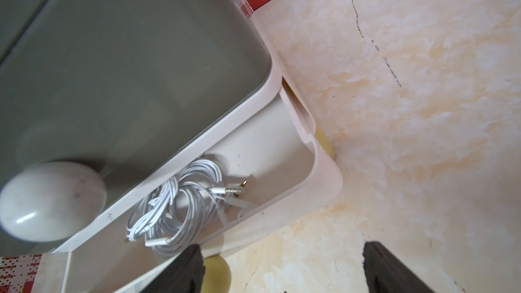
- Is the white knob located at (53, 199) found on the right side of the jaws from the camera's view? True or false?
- false
